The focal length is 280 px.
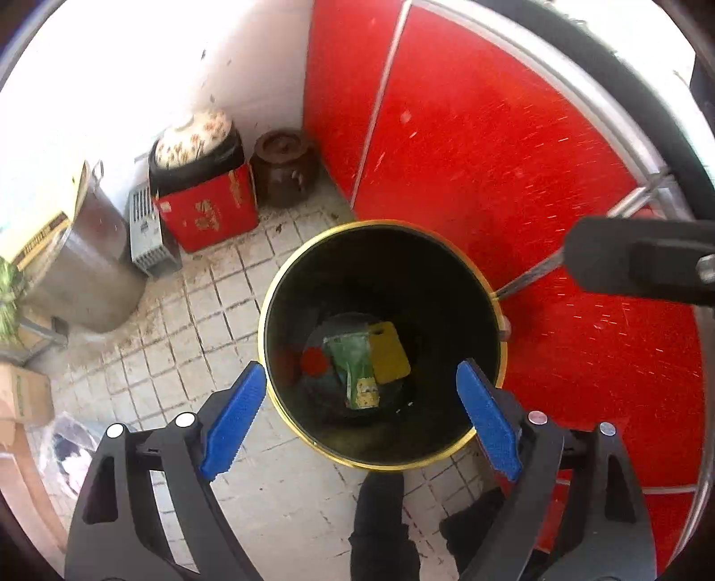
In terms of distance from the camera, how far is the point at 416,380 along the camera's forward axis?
0.410 meters

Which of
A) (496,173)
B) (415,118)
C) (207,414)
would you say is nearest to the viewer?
(207,414)

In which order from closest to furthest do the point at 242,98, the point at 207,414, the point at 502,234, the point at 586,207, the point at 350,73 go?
the point at 207,414
the point at 586,207
the point at 502,234
the point at 350,73
the point at 242,98

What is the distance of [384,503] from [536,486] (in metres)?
0.662

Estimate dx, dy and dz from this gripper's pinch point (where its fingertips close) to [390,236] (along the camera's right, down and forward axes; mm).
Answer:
(34, -92, 153)

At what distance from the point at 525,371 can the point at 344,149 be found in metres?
0.622

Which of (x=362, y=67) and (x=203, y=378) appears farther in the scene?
(x=203, y=378)

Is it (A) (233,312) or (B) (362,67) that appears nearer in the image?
(B) (362,67)

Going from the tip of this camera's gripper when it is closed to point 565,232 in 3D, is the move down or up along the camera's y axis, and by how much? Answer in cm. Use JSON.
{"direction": "up", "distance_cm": 9.8}

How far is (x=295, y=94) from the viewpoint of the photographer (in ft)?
2.209

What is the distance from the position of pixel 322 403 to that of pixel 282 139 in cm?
71.8

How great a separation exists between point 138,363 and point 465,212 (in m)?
0.893

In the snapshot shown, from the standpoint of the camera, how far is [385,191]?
543mm

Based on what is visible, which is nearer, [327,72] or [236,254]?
[327,72]

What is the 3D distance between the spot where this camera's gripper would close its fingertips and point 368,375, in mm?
288

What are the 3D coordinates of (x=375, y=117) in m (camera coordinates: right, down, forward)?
(0.032, -0.333, 0.454)

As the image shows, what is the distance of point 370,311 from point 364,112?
395 millimetres

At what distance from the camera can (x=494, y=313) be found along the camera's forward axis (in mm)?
270

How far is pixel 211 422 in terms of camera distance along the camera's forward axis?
6.8 cm

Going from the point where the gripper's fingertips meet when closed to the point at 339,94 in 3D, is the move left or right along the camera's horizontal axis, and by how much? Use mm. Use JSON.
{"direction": "left", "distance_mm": 43}

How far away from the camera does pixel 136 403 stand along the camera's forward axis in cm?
55.2

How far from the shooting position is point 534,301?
308mm

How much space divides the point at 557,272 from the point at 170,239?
2.879 ft

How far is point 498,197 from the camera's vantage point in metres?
0.303

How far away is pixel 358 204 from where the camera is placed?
26.83 inches

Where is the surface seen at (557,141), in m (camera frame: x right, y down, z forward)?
(0.200, -0.150, 0.192)

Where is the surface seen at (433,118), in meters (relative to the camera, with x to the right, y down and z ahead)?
(0.109, -0.251, 0.333)
